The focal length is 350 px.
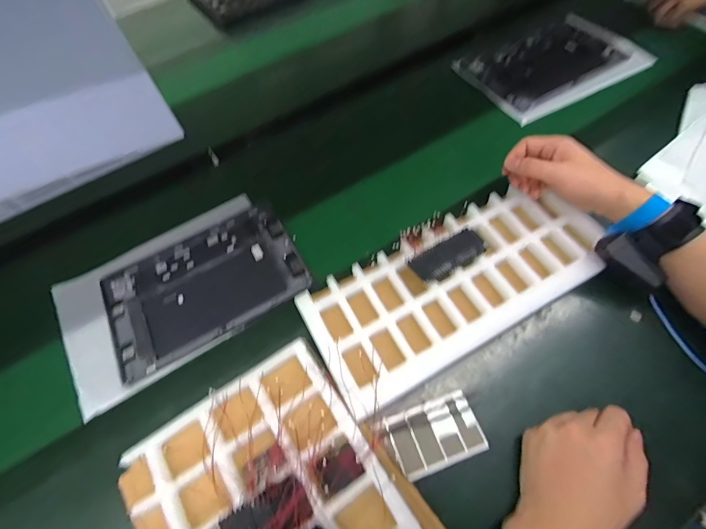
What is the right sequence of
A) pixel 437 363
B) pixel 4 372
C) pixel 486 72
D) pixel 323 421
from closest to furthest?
pixel 323 421 → pixel 437 363 → pixel 4 372 → pixel 486 72

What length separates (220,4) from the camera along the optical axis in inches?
32.28

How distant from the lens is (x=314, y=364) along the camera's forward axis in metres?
0.369

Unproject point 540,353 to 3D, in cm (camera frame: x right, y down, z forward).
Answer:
(21.5, 10.1, 39.8)

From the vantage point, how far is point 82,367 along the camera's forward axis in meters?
0.416

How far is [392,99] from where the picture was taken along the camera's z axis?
59.2 centimetres

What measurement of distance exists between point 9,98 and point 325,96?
460 mm

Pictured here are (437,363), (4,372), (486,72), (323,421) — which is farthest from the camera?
(486,72)

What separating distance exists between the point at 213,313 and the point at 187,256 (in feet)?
0.343

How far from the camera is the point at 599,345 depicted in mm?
397

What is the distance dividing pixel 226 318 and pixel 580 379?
42.3 cm

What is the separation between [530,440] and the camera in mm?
326

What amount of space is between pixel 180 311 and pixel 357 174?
425 millimetres

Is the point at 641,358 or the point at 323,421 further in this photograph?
the point at 641,358

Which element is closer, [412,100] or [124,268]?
[124,268]

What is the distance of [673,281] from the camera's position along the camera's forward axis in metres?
0.378

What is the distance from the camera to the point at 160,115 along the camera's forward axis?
0.459m

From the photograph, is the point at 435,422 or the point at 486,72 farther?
the point at 486,72

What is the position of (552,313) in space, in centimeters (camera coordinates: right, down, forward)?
(23.3, 5.7, 40.6)

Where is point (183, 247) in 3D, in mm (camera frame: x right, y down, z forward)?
(-245, -25, 502)

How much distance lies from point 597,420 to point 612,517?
0.234 feet

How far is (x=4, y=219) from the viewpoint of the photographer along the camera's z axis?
42.1 cm

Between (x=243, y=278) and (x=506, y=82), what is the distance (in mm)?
568
